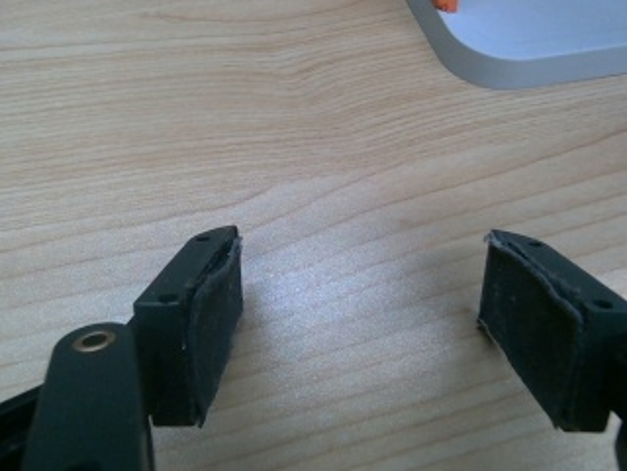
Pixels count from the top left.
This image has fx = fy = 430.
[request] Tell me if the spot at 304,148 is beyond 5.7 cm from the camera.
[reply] Yes.
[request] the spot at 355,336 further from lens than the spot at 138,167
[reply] No.
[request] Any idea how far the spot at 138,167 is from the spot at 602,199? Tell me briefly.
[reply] Looks like 14.1 cm.
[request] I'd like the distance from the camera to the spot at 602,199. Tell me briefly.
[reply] Roughly 12.5 cm from the viewpoint.
